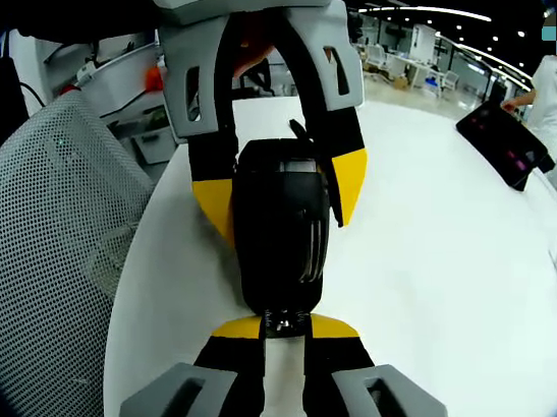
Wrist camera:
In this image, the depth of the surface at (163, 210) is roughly 19 centimetres.
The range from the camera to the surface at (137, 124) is 124 centimetres.
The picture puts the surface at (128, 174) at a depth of 21 centimetres.
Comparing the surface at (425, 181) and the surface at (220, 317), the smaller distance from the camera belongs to the surface at (220, 317).
